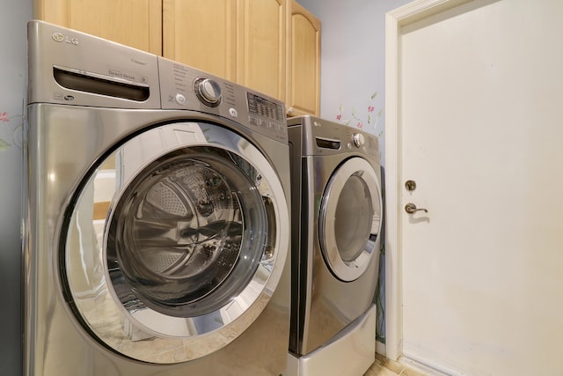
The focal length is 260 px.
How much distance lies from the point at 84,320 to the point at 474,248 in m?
1.50

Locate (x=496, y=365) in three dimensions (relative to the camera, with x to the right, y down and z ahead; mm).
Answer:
(1004, 829, 1194)

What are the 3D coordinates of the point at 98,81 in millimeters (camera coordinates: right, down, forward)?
(-348, -203, 488)

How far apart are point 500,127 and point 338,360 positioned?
125cm

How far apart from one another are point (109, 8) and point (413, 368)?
2016mm

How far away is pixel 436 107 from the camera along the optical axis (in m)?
1.32

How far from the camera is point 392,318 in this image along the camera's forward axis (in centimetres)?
138

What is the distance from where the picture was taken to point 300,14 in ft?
4.91

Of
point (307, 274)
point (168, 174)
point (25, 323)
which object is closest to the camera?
point (25, 323)

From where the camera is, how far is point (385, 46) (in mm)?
1416

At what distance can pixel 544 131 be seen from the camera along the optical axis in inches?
42.2

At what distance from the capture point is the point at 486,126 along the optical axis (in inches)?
47.1

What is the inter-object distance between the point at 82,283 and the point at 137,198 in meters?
0.20

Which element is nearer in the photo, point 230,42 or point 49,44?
point 49,44

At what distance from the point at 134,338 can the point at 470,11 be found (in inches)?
71.5

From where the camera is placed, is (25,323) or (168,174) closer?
(25,323)

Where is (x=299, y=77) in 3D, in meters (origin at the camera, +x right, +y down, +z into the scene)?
(0.11, -0.64, 1.49)

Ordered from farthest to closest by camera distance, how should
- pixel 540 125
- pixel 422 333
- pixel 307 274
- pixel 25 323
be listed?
pixel 422 333, pixel 540 125, pixel 307 274, pixel 25 323

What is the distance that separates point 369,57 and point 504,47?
608 millimetres

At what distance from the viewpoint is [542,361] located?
3.59 ft

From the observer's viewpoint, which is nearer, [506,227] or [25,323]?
[25,323]

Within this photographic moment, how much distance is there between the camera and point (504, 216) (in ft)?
3.81

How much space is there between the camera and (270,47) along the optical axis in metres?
1.29
